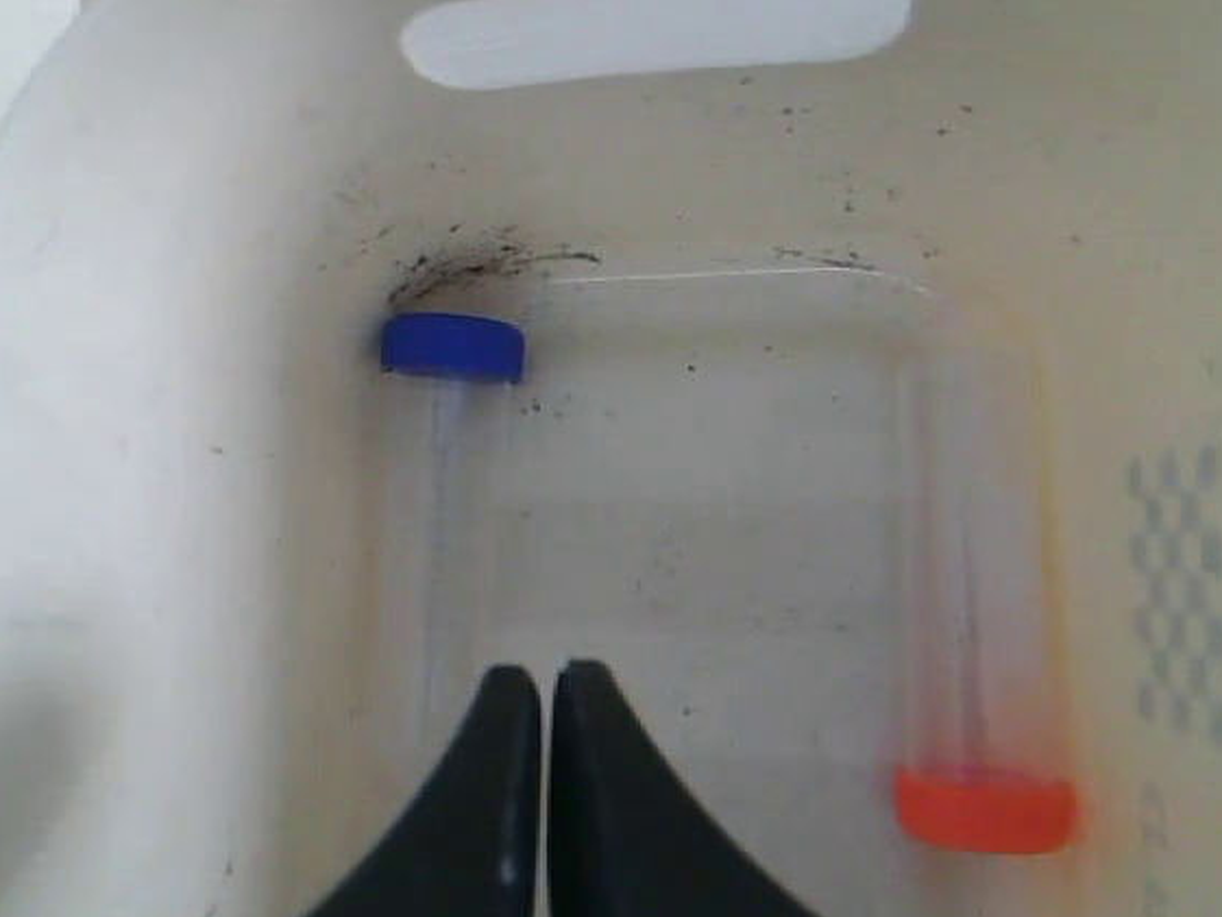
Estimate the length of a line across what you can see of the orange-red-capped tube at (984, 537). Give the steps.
Physical size ≈ 10.9 cm
Opposite edges: (984, 351), (984, 852)
Size in pixels = 852 − 351 = 501 px
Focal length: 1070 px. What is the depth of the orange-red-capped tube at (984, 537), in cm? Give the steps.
Distance = focal length × physical size / size in pixels = 1070 × 10.9 / 501 = 23.3 cm
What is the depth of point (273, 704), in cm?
23.0
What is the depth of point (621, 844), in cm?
8.1
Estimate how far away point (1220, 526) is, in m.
0.163
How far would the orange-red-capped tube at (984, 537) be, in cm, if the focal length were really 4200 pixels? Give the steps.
Distance = focal length × physical size / size in pixels = 4200 × 10.9 / 501 = 91.4 cm
